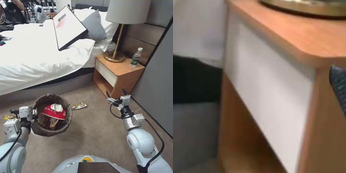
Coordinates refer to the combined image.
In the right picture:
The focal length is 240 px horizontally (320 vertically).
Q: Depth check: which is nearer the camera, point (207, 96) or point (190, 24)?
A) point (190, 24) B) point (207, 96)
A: A) point (190, 24)
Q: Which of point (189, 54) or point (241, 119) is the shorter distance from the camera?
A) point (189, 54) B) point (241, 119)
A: A) point (189, 54)
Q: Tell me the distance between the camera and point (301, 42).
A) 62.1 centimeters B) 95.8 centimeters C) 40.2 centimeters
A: C) 40.2 centimeters
